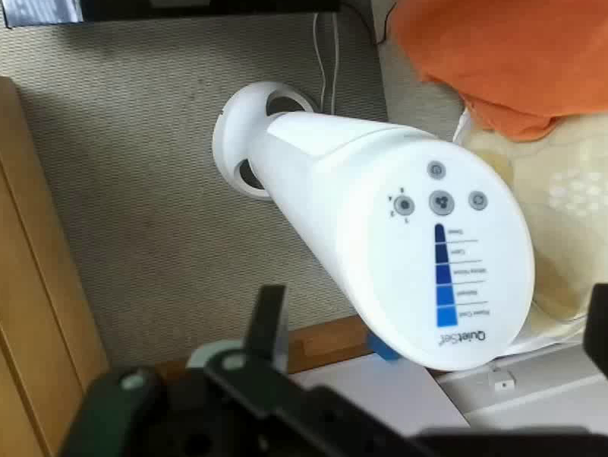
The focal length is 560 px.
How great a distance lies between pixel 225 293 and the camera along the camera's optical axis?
4.396 feet

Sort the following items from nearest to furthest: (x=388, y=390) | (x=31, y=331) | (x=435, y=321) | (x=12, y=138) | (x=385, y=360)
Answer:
(x=435, y=321) < (x=31, y=331) < (x=12, y=138) < (x=388, y=390) < (x=385, y=360)

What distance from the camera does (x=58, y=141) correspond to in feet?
3.939

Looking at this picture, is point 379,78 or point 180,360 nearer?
point 379,78

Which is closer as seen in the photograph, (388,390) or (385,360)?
(388,390)

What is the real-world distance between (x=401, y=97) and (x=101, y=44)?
0.628 m

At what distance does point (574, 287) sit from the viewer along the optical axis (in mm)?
717

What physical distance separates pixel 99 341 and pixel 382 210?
3.507 feet

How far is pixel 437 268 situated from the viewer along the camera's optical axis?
1.077ft

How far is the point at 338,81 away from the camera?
1.247 metres

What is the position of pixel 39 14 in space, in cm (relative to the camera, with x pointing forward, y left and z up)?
(106.7, 48.6, 39.4)

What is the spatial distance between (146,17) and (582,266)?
35.18 inches

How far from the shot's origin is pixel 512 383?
1.338 metres

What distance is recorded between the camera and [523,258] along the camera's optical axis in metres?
0.339

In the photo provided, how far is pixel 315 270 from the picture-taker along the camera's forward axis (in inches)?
53.94

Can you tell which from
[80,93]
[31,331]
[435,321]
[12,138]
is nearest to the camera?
[435,321]

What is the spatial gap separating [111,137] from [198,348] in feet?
1.727

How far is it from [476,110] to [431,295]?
50.3cm

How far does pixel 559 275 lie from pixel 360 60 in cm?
70.4

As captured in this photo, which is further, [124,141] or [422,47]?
[124,141]

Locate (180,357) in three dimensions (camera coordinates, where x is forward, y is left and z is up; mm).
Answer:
(1347, 297, -310)

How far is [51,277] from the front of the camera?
1.037m

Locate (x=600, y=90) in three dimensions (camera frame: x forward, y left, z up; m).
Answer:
(0.611, -0.329, 0.153)
